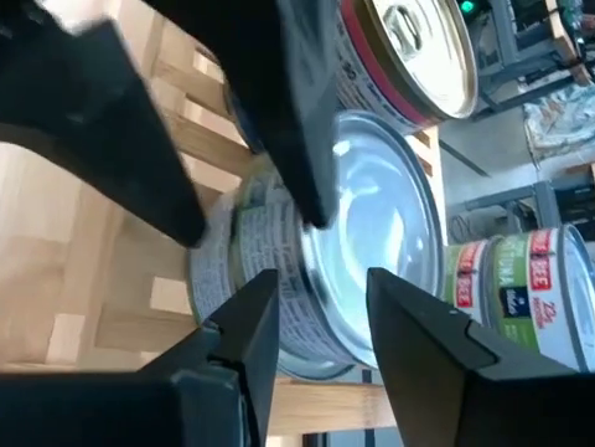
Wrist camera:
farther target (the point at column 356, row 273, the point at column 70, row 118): the point at column 356, row 273
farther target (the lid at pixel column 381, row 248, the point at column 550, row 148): the point at column 550, row 148
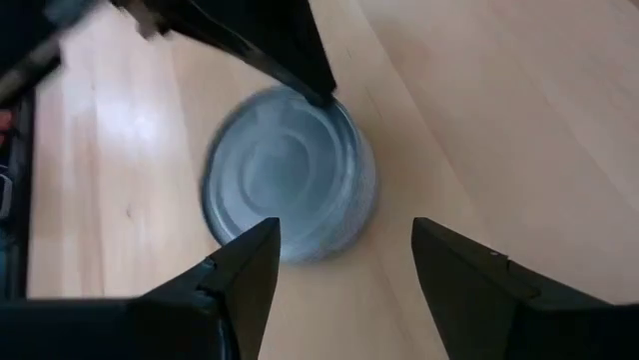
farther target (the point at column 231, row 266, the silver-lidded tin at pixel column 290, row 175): the silver-lidded tin at pixel column 290, row 175
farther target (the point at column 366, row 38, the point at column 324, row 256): the point at column 366, row 38
